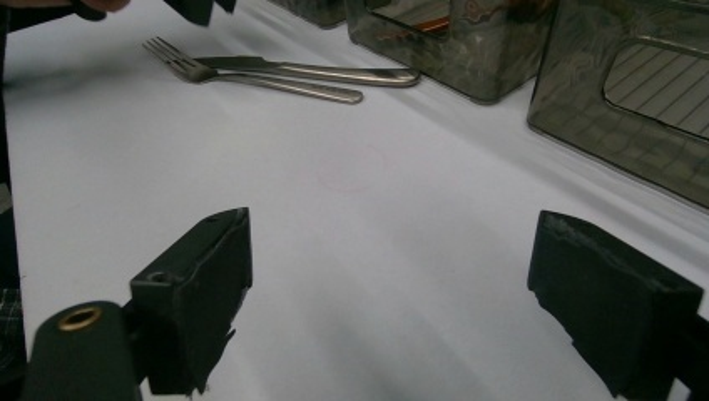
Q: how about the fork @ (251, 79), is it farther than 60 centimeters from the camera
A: no
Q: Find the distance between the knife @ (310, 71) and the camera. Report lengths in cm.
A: about 27.3 centimeters
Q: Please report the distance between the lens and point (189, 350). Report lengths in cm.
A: about 6.4 centimeters
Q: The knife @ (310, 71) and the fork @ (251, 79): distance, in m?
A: about 0.047 meters
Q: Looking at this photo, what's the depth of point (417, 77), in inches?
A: about 9.7 inches
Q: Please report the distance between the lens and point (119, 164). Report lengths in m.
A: about 0.236 meters
